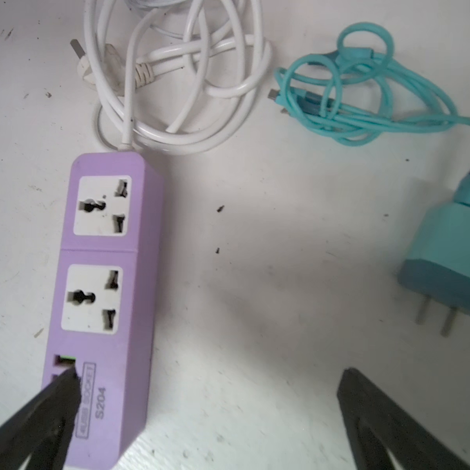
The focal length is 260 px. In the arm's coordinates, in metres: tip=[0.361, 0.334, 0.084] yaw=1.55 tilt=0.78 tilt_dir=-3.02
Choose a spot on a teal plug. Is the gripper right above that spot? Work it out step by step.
Teal plug: at (464, 265)
Spot straight below the gripper: (227, 358)
Gap right in the image ≈ 0.120 m
Gap up in the image ≈ 0.046 m
Image right, in the arm's axes = (cos(yaw), sin(yaw)) = (cos(1.55), sin(1.55)) = (0.021, 1.000)
Image up, in the arm's axes = (-sin(yaw), cos(yaw)) = (-1.000, 0.021)
Move = gap right · image right + gap up · image up = 0.120 · (0.021, 1.000) + 0.046 · (-1.000, 0.021) = (-0.043, 0.121) m
Goal = tip + move = (0.361, 0.334) + (-0.043, 0.121) = (0.318, 0.455) m
Distance to move = √((-0.043)² + 0.121²) = 0.128 m
Lined up (within 0.02 m)? 0.128 ≥ 0.02, so no
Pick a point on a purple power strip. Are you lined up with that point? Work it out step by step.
Purple power strip: at (101, 328)
Spot straight below the gripper: (227, 358)
Gap right in the image ≈ -0.065 m
Gap up in the image ≈ 0.016 m
Image right, in the arm's axes = (cos(yaw), sin(yaw)) = (cos(1.55), sin(1.55)) = (0.021, 1.000)
Image up, in the arm's axes = (-sin(yaw), cos(yaw)) = (-1.000, 0.021)
Move = gap right · image right + gap up · image up = -0.065 · (0.021, 1.000) + 0.016 · (-1.000, 0.021) = (-0.017, -0.065) m
Goal = tip + move = (0.361, 0.334) + (-0.017, -0.065) = (0.344, 0.269) m
Distance to move = √((-0.017)² + (-0.065)²) = 0.067 m
Lined up (within 0.02 m)? 0.067 ≥ 0.02, so no
